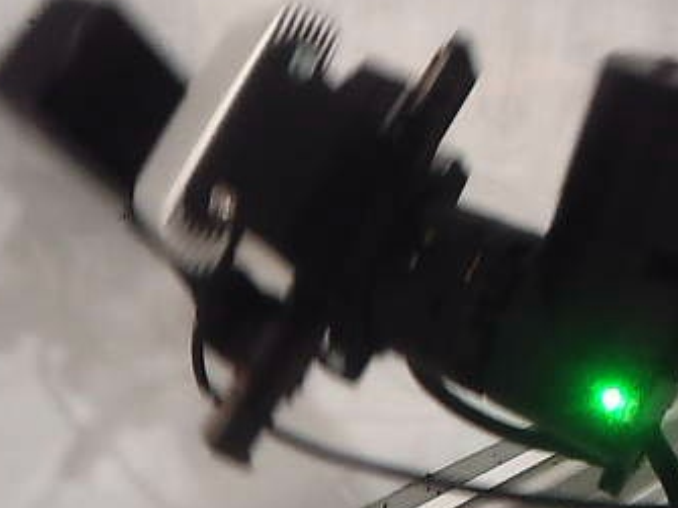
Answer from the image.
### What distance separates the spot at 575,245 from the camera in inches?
10.1

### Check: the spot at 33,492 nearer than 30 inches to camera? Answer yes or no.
yes

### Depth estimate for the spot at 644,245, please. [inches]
9.7

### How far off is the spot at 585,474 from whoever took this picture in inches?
24.9

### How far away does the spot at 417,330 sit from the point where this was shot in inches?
11.1

